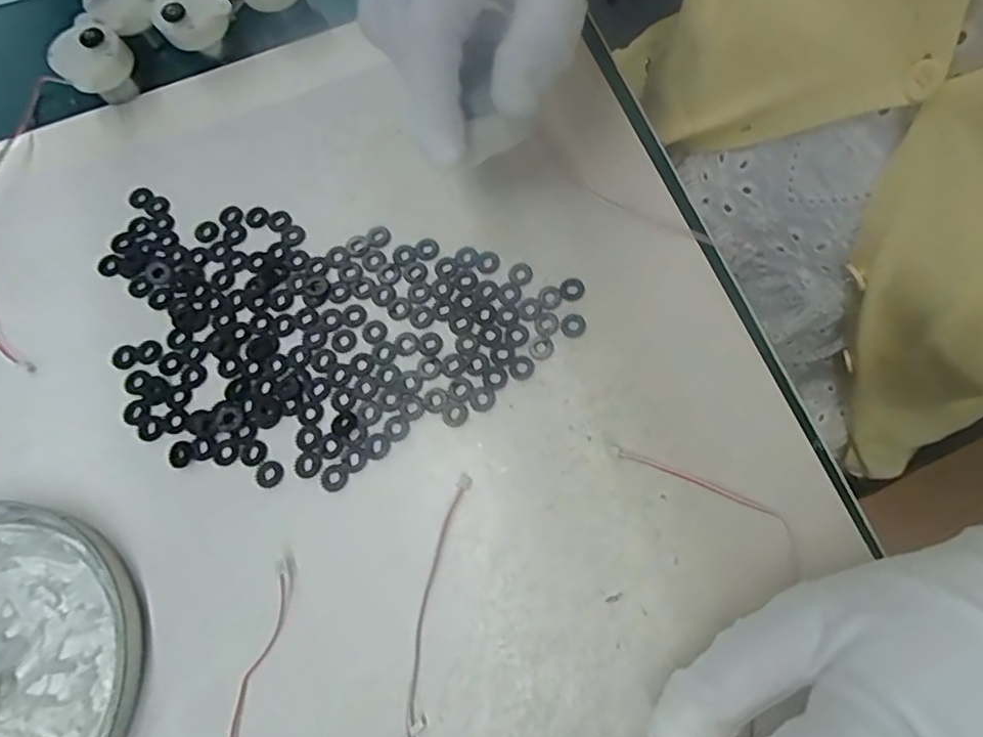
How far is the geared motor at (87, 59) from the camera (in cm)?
28.3
